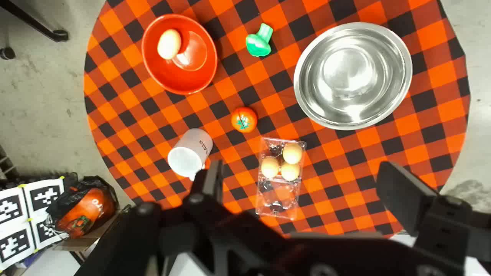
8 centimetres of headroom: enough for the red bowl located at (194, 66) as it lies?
yep
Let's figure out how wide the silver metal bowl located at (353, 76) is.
Best guess: 19.8 centimetres.
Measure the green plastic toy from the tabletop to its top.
It stands 5.2 centimetres high.
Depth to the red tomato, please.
I'd estimate 61.5 centimetres.
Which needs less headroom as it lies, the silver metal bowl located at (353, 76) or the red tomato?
The red tomato is less tall.
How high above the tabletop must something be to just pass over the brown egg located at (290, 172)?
Its top is 7.0 centimetres up.
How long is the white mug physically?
around 12.2 centimetres
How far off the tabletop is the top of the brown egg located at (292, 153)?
Its top is 6.1 centimetres up.
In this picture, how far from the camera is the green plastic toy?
53.0 centimetres from the camera.
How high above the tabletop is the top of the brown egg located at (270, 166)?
It reaches 5.8 centimetres.
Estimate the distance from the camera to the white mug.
62.2 centimetres or so.
